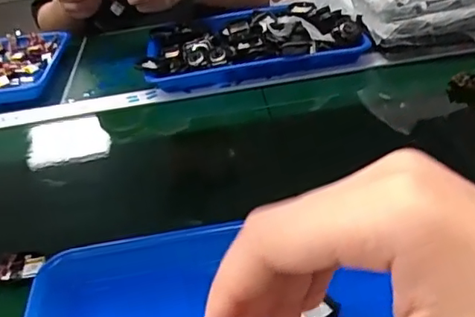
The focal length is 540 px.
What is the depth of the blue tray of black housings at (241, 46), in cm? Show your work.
Edges: (138, 66), (364, 30)
Real span ≈ 34.7 cm
Span in the image = √((364 − 138)² + (66 − 30)²) = 229 px
Distance from the camera = focal length × real span ÷ span in the image = 540 × 34.7 ÷ 229 = 81.8 cm
